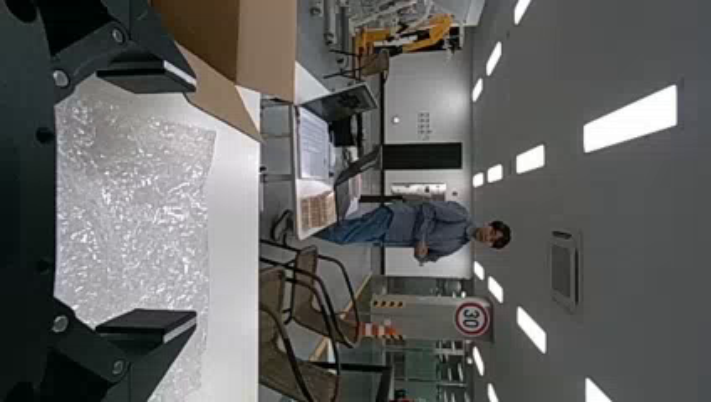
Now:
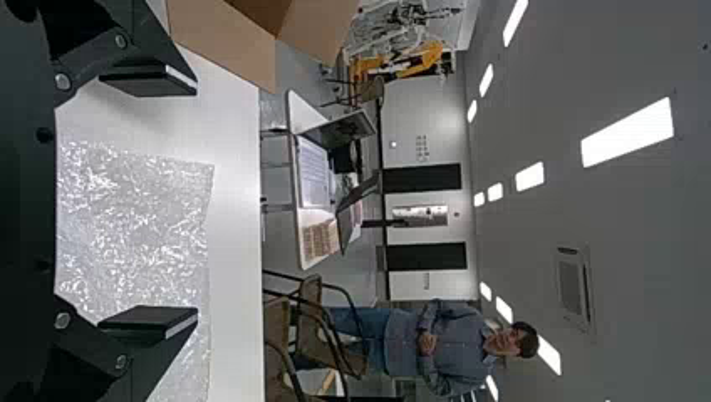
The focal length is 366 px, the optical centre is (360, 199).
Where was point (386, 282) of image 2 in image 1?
[381, 256]
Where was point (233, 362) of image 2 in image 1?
[230, 321]
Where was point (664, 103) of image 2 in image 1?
[671, 90]
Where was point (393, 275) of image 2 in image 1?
[388, 250]
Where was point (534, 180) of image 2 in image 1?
[534, 162]
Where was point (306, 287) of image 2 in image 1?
[302, 257]
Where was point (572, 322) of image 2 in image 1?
[561, 304]
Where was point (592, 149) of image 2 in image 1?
[594, 135]
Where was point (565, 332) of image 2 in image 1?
[553, 312]
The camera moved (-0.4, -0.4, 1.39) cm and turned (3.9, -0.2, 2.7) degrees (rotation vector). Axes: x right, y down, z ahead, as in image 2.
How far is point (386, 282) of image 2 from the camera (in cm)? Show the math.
In image 1: (381, 256)
Lens distortion: small
Corrected for the turn = (381, 256) rotated by (-3.9, 0.2, -2.7) degrees = (386, 281)
Shift in y = 281 - 282 = -1 px, too small to triangulate
Depth by eye ≈ 899.2 cm
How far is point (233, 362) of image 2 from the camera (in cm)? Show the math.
In image 1: (230, 321)
Lens distortion: small
Corrected for the turn = (230, 321) rotated by (-3.9, 0.2, -2.7) degrees = (235, 355)
Shift in y = 355 - 362 = -7 px, too small to triangulate
Depth by eye ≈ 52.5 cm
